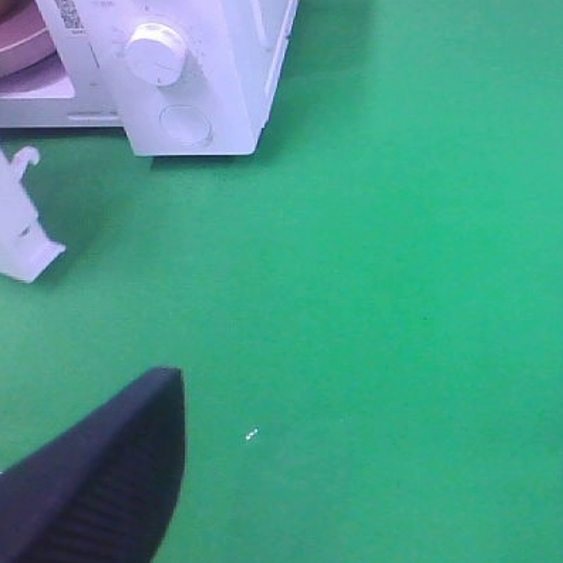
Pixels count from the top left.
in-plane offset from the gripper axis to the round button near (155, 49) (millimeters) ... 138 to the left; 22 up
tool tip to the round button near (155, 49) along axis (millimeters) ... 366
